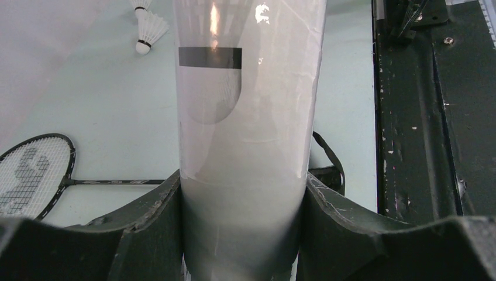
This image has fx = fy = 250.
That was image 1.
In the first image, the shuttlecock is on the left.
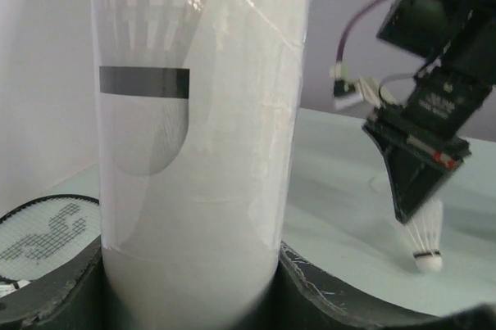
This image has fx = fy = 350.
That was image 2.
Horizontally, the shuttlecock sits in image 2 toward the right.
